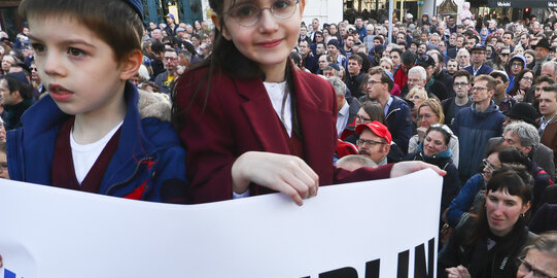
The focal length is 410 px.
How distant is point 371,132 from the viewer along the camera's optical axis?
11.2 ft

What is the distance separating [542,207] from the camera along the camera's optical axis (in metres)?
2.82

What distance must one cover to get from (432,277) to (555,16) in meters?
21.5

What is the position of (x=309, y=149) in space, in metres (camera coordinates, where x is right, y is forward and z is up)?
(0.08, 1.14, -0.03)

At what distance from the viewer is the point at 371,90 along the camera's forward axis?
4.90m

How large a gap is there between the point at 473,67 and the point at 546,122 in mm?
3252

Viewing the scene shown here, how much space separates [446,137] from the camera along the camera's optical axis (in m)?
3.53

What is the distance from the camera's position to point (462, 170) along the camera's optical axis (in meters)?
4.29

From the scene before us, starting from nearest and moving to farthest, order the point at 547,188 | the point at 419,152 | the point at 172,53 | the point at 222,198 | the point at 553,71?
the point at 222,198
the point at 547,188
the point at 419,152
the point at 553,71
the point at 172,53

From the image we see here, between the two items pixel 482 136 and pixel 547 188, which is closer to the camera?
pixel 547 188

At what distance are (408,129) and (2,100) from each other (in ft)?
15.8

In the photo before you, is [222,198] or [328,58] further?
[328,58]

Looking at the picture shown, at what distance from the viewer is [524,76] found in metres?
5.86

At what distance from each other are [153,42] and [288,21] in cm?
851

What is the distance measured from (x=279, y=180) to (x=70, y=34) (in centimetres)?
59

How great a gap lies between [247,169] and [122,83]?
1.45 ft

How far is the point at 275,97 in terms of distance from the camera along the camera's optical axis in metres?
1.13

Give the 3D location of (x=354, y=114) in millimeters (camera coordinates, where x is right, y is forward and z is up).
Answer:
(938, 5140, 300)

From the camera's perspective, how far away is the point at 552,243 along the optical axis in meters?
1.95

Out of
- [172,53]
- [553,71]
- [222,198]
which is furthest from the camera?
[172,53]

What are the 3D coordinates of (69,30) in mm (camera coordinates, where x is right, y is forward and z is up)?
(-483, 937, 251)

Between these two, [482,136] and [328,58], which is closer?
[482,136]

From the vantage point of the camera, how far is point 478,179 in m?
3.25
